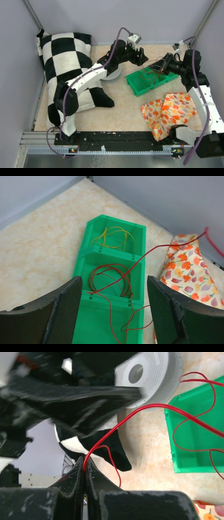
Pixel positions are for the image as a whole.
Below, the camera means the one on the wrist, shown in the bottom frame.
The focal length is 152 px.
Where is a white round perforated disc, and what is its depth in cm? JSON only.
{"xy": [151, 376], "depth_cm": 38.5}
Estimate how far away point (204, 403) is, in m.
0.334
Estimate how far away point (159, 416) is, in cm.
43.2
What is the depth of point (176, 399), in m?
0.346
